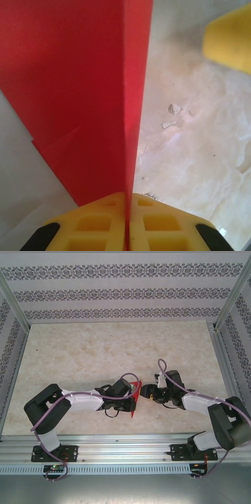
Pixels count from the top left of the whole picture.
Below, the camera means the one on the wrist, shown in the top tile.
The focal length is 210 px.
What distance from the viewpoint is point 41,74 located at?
3.25 inches

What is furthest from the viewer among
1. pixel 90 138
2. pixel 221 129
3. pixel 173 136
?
pixel 221 129

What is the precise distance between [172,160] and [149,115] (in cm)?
3.3

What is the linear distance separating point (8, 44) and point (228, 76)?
135 millimetres

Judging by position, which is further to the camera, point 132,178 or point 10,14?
point 132,178

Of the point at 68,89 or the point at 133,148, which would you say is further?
the point at 133,148

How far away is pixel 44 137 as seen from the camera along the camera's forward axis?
3.37 inches

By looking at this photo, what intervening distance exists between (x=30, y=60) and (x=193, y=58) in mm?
92

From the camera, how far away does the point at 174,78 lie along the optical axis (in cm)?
11.9

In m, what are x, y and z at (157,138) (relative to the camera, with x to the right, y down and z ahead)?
(0.018, 0.008, 0.117)

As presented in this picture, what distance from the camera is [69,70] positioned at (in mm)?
88

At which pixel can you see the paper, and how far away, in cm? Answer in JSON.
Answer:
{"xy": [77, 94], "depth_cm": 9.1}

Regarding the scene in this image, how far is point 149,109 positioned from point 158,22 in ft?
0.155

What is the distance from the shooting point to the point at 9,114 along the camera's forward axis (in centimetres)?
7.9

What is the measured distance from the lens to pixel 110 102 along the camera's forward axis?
9.9 centimetres

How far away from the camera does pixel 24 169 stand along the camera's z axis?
84 millimetres

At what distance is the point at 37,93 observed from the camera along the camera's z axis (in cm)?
8.3

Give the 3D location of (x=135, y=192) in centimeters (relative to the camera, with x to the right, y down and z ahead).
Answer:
(0.6, 3.7, 11.2)
